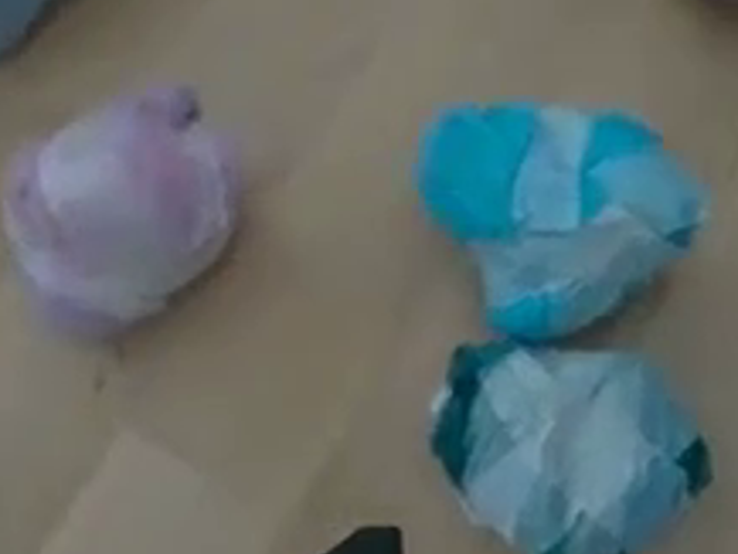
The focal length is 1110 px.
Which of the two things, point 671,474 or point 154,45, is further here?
point 154,45

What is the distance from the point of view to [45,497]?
9.81 inches

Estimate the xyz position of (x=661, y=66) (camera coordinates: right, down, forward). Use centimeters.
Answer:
(6.9, -4.9, 25.7)

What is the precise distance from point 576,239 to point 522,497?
51 mm

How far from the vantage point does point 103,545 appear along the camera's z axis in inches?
9.59

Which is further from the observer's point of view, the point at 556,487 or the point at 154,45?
the point at 154,45

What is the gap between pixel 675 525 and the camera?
225 millimetres

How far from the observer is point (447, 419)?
21.4 cm

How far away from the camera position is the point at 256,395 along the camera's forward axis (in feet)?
0.815

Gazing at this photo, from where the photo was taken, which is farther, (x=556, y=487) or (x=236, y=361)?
(x=236, y=361)

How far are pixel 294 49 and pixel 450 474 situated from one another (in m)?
0.114

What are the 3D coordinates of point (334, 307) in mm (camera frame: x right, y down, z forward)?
(-7, 7, 252)

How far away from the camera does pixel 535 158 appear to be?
0.218m

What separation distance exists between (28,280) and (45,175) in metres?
0.026

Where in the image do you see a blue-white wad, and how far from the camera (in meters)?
[569,453], 0.205 meters

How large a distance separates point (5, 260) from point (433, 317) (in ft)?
0.332

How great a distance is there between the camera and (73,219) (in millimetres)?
231

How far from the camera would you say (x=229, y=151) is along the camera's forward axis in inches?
10.53
